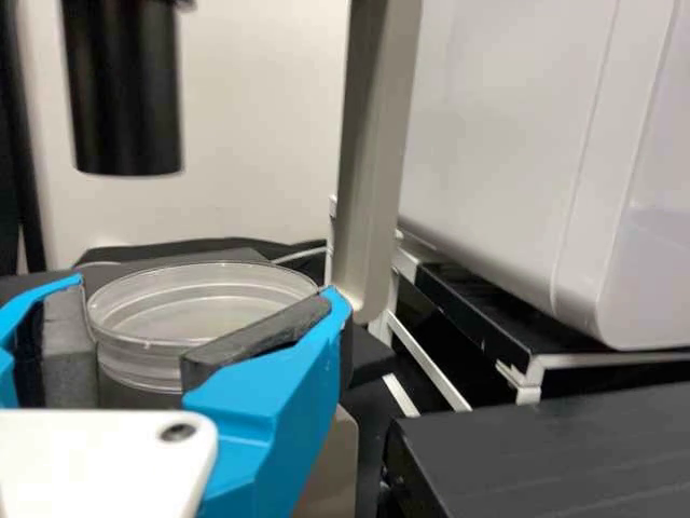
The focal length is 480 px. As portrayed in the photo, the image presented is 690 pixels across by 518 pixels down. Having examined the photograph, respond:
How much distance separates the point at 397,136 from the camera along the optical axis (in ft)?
0.922

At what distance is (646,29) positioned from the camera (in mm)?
229

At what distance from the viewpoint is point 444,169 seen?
417 millimetres

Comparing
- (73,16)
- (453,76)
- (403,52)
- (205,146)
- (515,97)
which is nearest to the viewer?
(73,16)

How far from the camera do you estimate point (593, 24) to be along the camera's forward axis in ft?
0.845

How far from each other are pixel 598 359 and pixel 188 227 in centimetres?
83.2

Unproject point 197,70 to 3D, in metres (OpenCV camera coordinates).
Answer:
(-0.260, -0.334, 0.885)

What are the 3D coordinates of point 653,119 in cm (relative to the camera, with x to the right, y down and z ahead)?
(15.0, -6.5, 23.4)

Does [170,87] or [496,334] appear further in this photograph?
[496,334]

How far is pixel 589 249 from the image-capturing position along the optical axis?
26.6 centimetres

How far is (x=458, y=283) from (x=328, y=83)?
2.211 feet

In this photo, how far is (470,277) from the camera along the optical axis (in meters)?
0.425

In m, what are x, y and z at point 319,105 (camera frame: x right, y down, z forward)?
(-0.043, -0.299, 0.971)

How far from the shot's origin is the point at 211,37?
2.867ft

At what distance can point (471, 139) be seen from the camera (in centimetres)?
37.8

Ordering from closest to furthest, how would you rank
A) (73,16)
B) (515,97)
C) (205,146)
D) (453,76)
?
(73,16), (515,97), (453,76), (205,146)

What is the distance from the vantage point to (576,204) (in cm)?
27.5

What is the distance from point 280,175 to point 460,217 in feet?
2.143

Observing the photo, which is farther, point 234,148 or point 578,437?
point 234,148

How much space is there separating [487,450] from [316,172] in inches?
33.79

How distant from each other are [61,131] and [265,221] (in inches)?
15.57

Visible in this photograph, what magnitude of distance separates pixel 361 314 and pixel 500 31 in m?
0.217

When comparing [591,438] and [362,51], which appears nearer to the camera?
[591,438]
